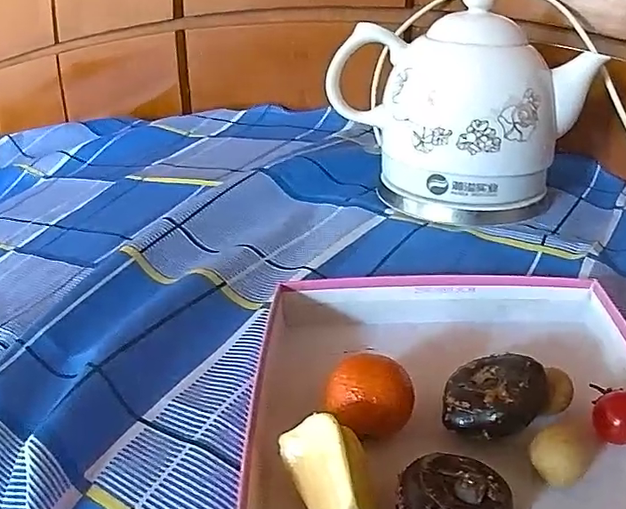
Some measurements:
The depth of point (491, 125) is 39.7 cm.
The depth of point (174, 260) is 41.0 cm.
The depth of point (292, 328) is 31.2 cm.
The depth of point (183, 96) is 86.2 cm.
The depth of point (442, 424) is 22.4 cm.
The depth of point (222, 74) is 80.2 cm.
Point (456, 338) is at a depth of 29.6 cm.
